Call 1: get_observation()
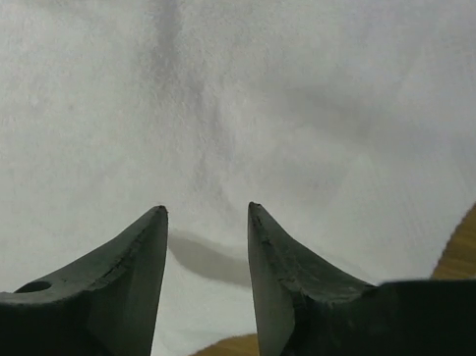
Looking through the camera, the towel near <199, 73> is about 0.21 m away.
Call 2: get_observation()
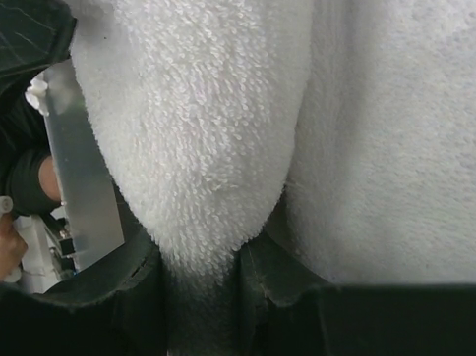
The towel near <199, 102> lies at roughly 0.09 m from the camera.
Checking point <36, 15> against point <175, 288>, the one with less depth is point <36, 15>.
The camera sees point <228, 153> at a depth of 0.09 m.
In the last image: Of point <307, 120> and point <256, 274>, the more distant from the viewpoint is point <307, 120>.
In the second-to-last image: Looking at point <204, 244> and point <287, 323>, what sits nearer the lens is point <287, 323>.
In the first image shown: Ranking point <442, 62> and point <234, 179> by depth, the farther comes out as point <234, 179>.
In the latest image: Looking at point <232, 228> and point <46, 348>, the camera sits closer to point <46, 348>.
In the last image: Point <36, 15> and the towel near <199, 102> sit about 0.04 m from each other.
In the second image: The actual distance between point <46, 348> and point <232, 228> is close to 0.06 m.
